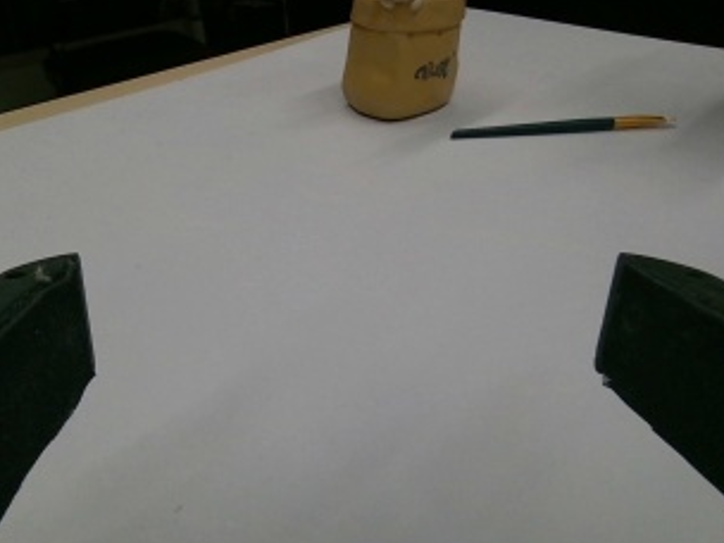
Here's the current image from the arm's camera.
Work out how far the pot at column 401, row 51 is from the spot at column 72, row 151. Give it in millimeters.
231 mm
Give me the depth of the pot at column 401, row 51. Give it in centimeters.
34.5 cm
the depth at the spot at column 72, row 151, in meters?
0.333 m
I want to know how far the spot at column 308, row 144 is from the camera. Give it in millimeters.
346 mm
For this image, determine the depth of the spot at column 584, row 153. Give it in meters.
0.340 m
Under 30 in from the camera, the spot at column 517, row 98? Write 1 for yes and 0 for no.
1
